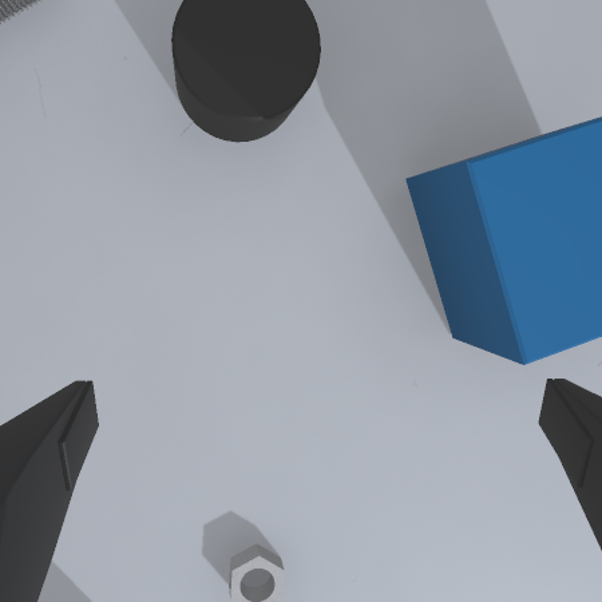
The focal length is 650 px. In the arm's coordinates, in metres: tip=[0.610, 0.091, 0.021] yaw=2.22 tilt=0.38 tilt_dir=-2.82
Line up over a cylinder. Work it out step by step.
Cylinder: pixel (244, 52)
Where the gripper would land: (288, 361)
Error right in the picture: about -0.016 m
Error up in the picture: about 0.085 m
Picture right, in the arm's axes = (cos(yaw), sin(yaw)) = (cos(2.22), sin(2.22)) = (-0.605, 0.797)
Picture up, in the arm's axes = (-sin(yaw), cos(yaw)) = (-0.797, -0.605)
Move = error right * picture right + error up * picture up = -0.016 * (-0.605, 0.797) + 0.085 * (-0.797, -0.605) = (-0.058, -0.064) m
Goal = tip + move = (0.610, 0.091) + (-0.058, -0.064) = (0.552, 0.027) m
Distance to move = sqrt((-0.058)^2 + (-0.064)^2) = 0.086 m
Lined up before the move (within 0.02 m)? 0.086 >= 0.02, so no
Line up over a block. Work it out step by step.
Block: pixel (551, 238)
Where the gripper would land: (288, 361)
Error right in the picture: about 0.060 m
Error up in the picture: about 0.039 m
Picture right, in the arm's axes = (cos(yaw), sin(yaw)) = (cos(2.22), sin(2.22)) = (-0.605, 0.797)
Picture up, in the arm's axes = (-sin(yaw), cos(yaw)) = (-0.797, -0.605)
Move = error right * picture right + error up * picture up = 0.060 * (-0.605, 0.797) + 0.039 * (-0.797, -0.605) = (-0.067, 0.024) m
Goal = tip + move = (0.610, 0.091) + (-0.067, 0.024) = (0.543, 0.115) m
Distance to move = sqrt((-0.067)^2 + 0.024^2) = 0.071 m
Lined up before the move (within 0.02 m)? 0.071 >= 0.02, so no
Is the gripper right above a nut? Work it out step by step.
Nut: pixel (252, 562)
Where the gripper would land: (288, 361)
Error right in the picture: about -0.013 m
Error up in the picture: about -0.059 m
Picture right, in the arm's axes = (cos(yaw), sin(yaw)) = (cos(2.22), sin(2.22)) = (-0.605, 0.797)
Picture up, in the arm's axes = (-sin(yaw), cos(yaw)) = (-0.797, -0.605)
Move = error right * picture right + error up * picture up = -0.013 * (-0.605, 0.797) + (-0.059) * (-0.797, -0.605) = (0.055, 0.025) m
Goal = tip + move = (0.610, 0.091) + (0.055, 0.025) = (0.665, 0.116) m
Distance to move = sqrt(0.055^2 + 0.025^2) = 0.060 m
Lined up (within 0.02 m)? 0.060 >= 0.02, so no
